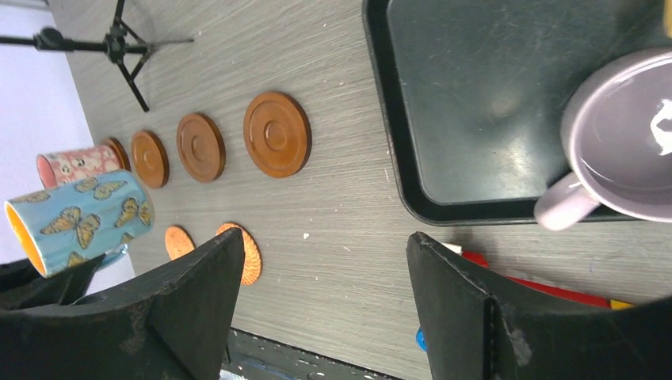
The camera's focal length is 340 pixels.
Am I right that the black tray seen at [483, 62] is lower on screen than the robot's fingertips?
No.
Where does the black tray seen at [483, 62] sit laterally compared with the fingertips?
13 cm right.
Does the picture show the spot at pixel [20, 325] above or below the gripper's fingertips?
Below.
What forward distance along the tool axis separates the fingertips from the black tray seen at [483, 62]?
Roughly 19 cm.
